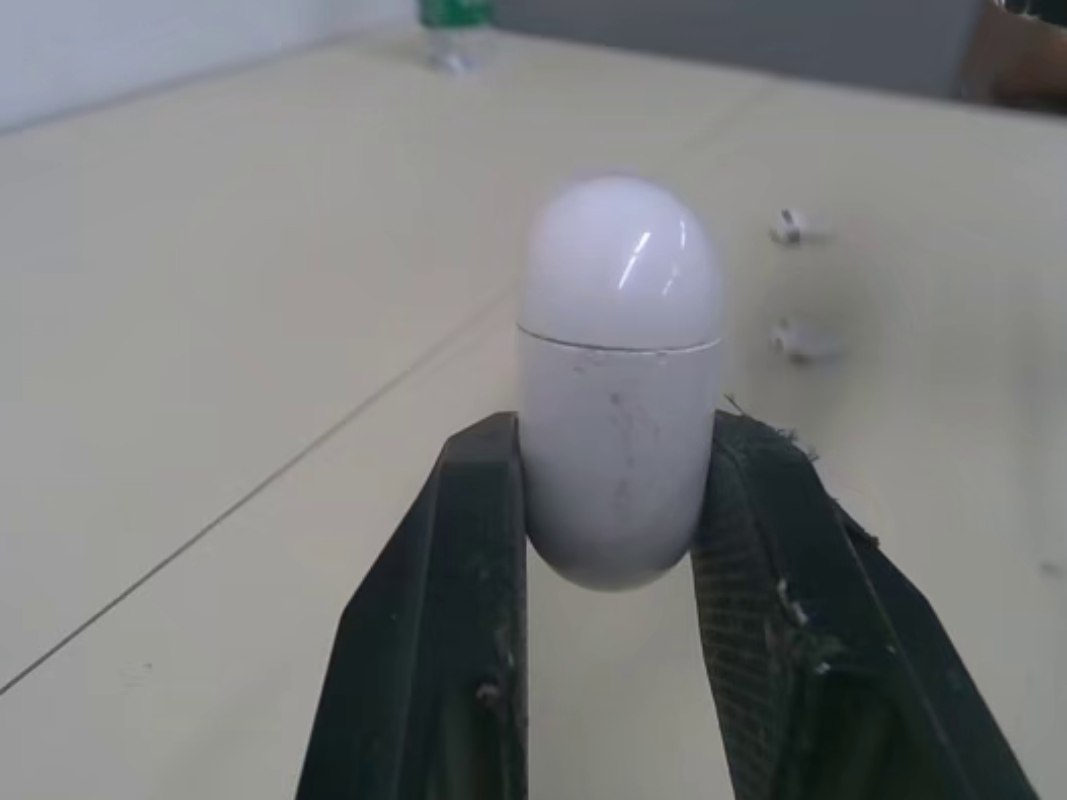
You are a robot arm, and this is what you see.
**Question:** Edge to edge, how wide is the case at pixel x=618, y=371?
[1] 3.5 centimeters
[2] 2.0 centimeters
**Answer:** 2

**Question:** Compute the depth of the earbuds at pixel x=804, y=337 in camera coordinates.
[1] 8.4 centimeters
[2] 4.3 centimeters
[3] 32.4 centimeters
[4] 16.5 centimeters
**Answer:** 3

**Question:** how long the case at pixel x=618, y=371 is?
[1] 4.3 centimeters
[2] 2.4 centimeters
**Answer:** 1

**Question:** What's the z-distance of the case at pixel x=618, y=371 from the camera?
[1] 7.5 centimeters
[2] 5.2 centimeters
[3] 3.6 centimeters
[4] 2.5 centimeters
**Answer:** 1

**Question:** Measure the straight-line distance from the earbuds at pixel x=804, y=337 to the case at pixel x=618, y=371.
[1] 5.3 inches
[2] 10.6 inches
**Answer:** 2

